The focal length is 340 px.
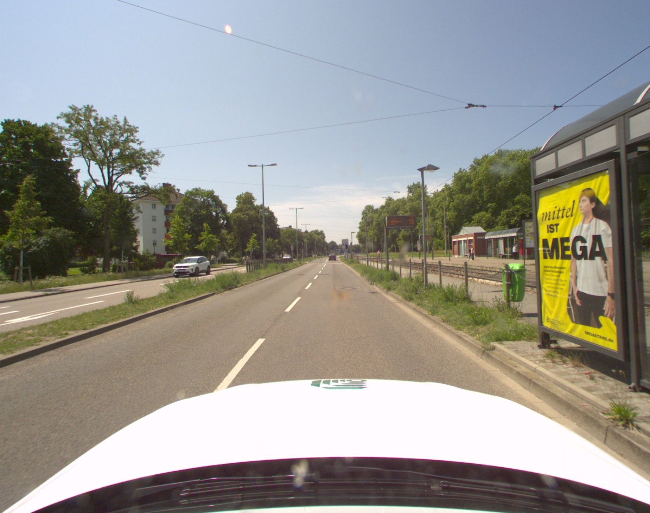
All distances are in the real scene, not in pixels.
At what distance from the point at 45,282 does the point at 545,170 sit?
83.1 feet

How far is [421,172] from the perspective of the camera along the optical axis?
1084 cm

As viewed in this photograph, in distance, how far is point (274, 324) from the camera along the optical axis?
748 cm

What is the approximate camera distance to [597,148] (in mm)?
3335

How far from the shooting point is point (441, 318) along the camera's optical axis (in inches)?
270

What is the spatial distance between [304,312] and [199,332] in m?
3.03

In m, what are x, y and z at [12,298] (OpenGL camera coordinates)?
(-13.93, -1.83, -15.71)

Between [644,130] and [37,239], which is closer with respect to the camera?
[644,130]

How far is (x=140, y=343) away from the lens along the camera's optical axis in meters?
6.17

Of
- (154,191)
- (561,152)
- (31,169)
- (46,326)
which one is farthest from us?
(154,191)

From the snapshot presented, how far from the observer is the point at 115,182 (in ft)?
115

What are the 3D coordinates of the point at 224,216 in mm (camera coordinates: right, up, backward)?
(-17055, 6717, -58643)

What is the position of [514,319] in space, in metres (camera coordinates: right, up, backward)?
(3.45, -1.12, -6.11)

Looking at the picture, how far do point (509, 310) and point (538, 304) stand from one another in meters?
2.27

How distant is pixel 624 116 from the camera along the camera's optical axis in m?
2.99

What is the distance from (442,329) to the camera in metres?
6.49

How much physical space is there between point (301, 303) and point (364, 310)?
7.85ft

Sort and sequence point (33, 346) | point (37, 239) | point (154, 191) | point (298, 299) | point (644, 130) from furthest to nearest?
point (154, 191) > point (37, 239) > point (298, 299) > point (33, 346) > point (644, 130)

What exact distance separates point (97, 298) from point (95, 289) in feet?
21.8

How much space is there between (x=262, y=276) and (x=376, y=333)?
16.7m

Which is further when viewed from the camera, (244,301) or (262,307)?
(244,301)

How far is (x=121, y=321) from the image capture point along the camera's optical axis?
7.72 m

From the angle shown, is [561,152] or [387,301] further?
[387,301]
